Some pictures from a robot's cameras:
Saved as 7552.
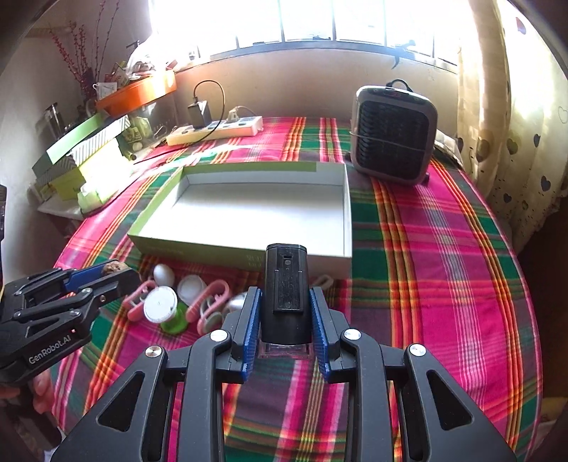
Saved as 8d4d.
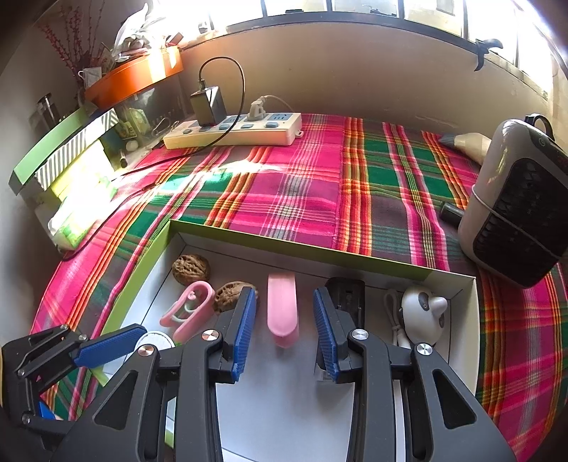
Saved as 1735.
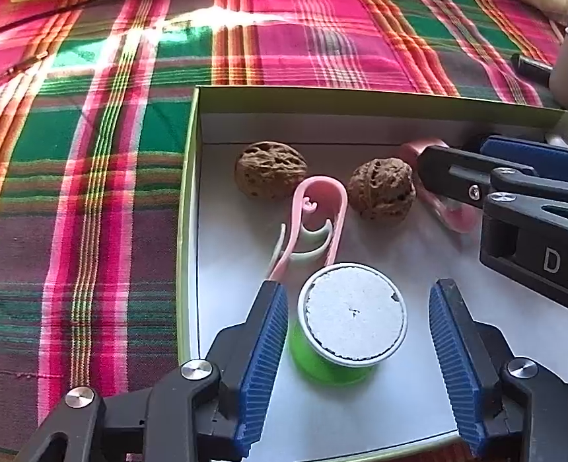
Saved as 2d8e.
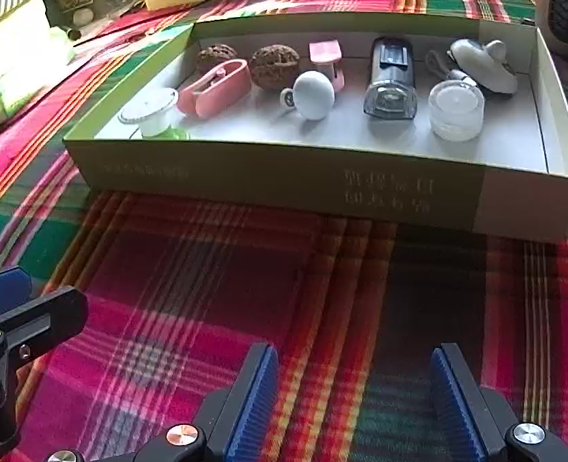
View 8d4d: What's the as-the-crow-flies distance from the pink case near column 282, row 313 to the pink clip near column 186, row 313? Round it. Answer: 0.07 m
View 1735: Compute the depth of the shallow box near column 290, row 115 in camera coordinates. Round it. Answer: 0.18 m
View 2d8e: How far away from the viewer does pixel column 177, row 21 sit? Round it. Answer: 0.42 m
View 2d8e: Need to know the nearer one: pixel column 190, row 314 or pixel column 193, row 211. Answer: Pixel column 190, row 314
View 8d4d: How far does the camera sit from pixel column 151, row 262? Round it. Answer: 0.15 m
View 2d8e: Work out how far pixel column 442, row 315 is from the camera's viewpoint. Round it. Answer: 0.13 m
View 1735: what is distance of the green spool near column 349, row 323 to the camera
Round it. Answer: 0.12 m
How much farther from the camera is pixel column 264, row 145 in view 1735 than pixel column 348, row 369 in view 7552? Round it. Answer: 0.10 m
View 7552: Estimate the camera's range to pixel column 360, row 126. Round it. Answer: 0.25 m
